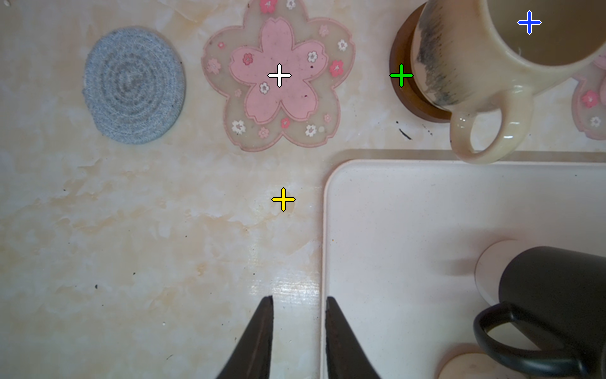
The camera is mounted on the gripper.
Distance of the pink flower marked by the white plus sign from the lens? 21.6 cm
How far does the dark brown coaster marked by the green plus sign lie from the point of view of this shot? 20.4 cm
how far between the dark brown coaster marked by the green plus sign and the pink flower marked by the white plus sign 12.0 cm
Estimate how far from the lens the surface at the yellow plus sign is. 22.3 cm
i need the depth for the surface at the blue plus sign 15.6 cm
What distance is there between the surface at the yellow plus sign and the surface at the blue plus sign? 23.3 cm
